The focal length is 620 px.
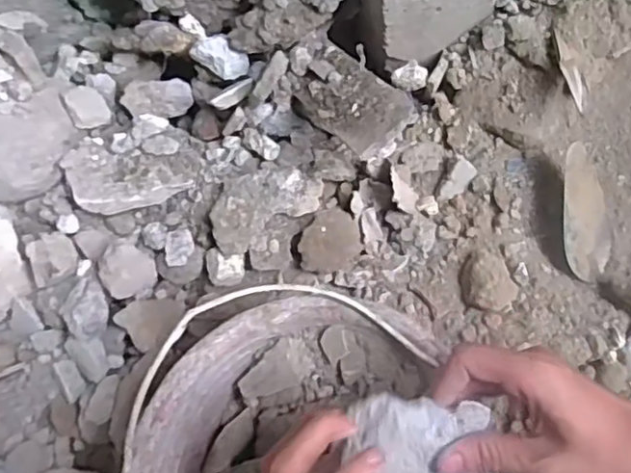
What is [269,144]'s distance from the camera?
23.33 inches

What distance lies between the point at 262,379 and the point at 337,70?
263mm

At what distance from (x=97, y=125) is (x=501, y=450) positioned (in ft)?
1.566

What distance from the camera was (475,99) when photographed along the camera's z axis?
0.604 meters

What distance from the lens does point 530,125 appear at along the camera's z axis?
0.579 metres

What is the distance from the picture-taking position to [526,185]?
59.9cm

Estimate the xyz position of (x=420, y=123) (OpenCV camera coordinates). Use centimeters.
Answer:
(11.2, -11.9, 63.2)

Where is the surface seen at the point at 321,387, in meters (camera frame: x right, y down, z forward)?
(0.010, 0.114, 0.509)

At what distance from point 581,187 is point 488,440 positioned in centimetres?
30.4

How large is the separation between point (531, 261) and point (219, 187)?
30.4 centimetres

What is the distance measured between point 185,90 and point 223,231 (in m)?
0.151

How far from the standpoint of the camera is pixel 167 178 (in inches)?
24.27

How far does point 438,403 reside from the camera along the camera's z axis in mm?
376

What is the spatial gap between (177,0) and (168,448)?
36.8 cm

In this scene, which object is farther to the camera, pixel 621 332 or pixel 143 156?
pixel 143 156

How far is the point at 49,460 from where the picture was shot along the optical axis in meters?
0.607

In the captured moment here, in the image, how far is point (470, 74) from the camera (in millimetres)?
601

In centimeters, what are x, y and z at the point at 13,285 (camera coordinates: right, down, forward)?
(-26.3, 3.7, 63.3)

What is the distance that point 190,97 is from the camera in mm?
630
